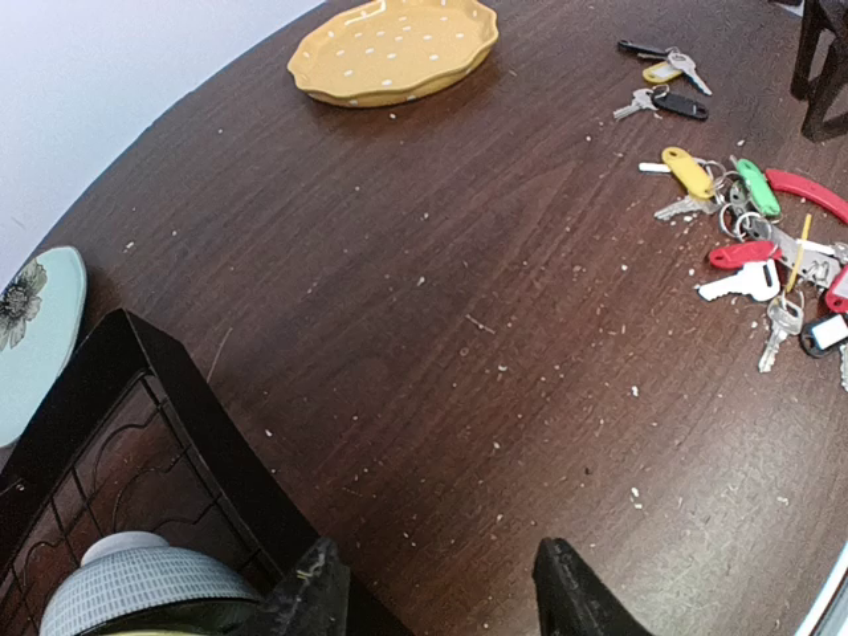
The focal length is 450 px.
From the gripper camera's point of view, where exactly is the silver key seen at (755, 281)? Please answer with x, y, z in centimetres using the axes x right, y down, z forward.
(18.6, -2.9, 21.4)
